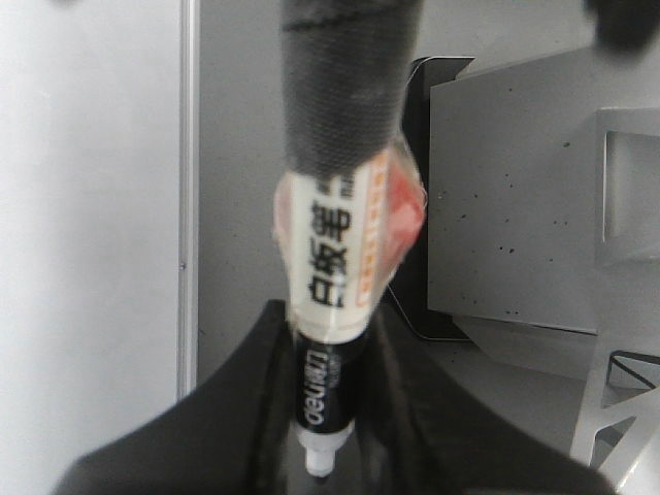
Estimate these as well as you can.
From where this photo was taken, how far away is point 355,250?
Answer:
Point 355,250 sits about 8.8 centimetres away.
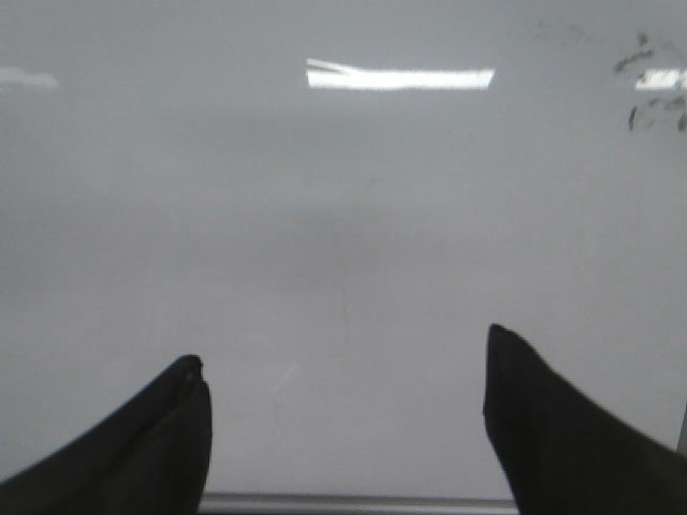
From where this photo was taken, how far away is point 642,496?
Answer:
Point 642,496 sits about 6.3 centimetres away.
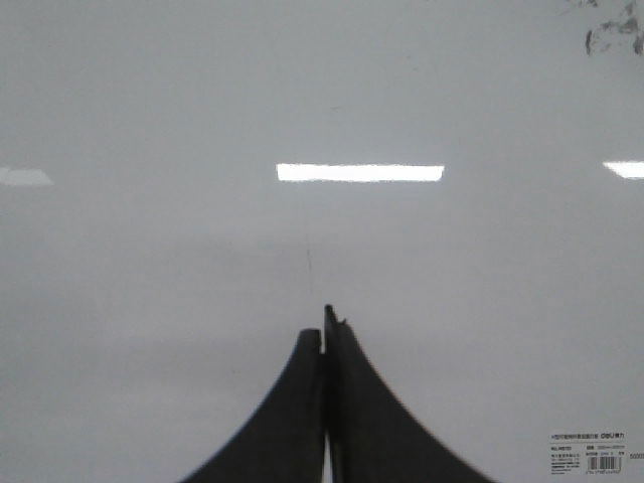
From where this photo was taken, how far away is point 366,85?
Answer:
Point 366,85 sits about 31.3 centimetres away.
